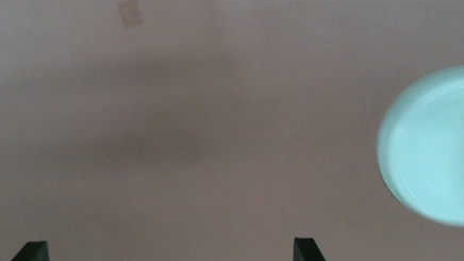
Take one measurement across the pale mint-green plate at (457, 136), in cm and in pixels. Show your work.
Physical size ≈ 17.7 cm
Edge pixels: (457, 67), (457, 225)
Size in the image = 225 - 67 = 158 px
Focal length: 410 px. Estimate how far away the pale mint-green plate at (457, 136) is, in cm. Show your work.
Depth = focal length · physical size / size in the image = 410 · 17.7 / 158 = 45.9 cm
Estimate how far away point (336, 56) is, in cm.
45.2
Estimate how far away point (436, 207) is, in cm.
45.7
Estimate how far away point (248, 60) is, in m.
0.466
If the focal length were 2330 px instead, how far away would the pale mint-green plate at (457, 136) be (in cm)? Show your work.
Depth = focal length · physical size / size in the image = 2330 · 17.7 / 158 = 261.0 cm
